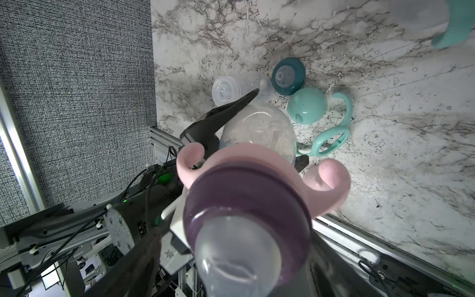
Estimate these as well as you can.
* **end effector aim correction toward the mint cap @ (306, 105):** Right 132 mm, up 13 mm.
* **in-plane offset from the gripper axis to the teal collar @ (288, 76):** Right 109 mm, up 53 mm.
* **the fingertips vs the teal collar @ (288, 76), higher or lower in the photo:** Lower.
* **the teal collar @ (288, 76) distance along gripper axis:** 284 mm.
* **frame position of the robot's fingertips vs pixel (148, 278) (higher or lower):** Higher.
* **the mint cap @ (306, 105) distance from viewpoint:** 296 mm.
